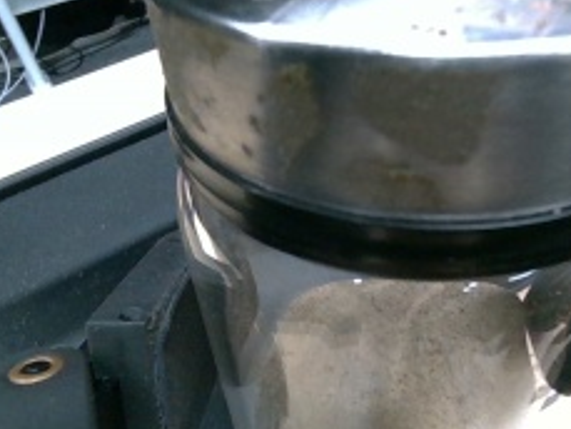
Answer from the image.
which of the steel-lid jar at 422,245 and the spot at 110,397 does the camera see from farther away spot at 110,397
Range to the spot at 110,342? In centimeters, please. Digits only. 7.2
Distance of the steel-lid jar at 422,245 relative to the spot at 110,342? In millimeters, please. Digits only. 45
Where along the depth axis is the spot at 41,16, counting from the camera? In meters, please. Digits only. 1.866
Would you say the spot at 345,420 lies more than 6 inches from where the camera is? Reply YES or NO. NO.
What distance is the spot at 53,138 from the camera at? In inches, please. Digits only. 13.1
